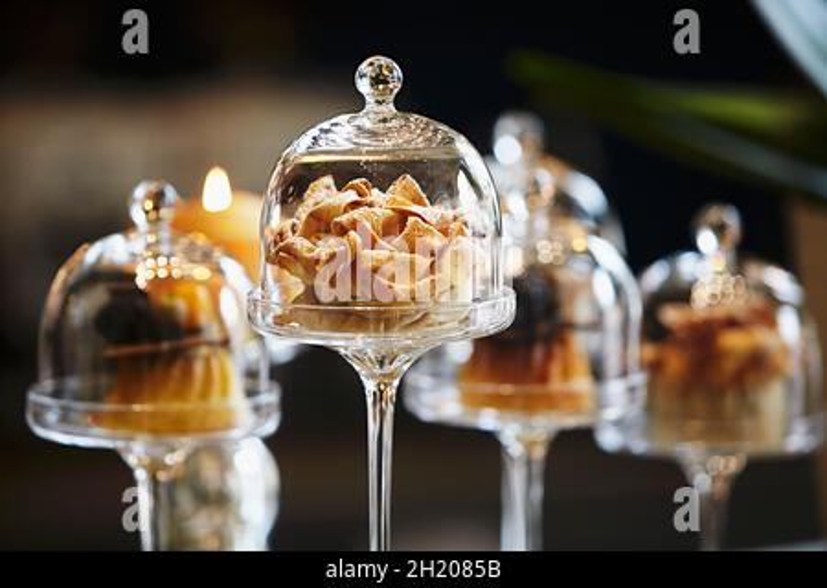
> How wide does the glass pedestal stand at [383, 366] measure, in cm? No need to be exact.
That'd be about 10 centimetres.
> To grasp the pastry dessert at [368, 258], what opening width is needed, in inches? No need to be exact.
3 inches or so.
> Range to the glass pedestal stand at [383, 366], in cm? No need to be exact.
Roughly 94 centimetres.
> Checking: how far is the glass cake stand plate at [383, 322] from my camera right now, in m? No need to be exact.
The camera is 0.91 metres from the glass cake stand plate at [383, 322].
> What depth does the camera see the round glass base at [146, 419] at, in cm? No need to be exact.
About 104 centimetres from the camera.
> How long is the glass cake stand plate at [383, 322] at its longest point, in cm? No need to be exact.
It measures roughly 10 centimetres.
